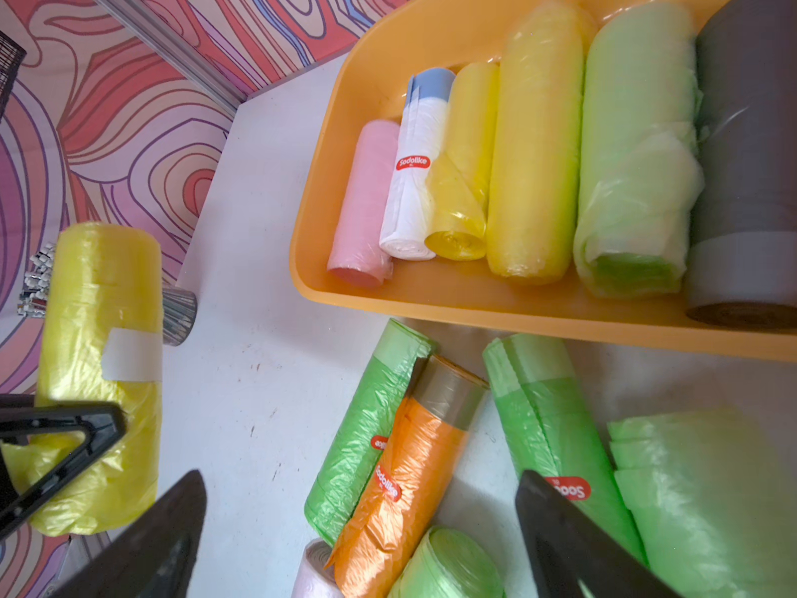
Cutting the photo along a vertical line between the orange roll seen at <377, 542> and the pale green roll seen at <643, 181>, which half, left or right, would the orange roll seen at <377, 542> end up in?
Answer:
left
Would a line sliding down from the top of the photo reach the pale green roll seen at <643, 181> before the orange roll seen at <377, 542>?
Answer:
yes
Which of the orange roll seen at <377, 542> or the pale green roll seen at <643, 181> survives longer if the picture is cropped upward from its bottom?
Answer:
the pale green roll
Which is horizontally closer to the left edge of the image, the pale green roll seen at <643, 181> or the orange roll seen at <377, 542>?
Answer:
the orange roll
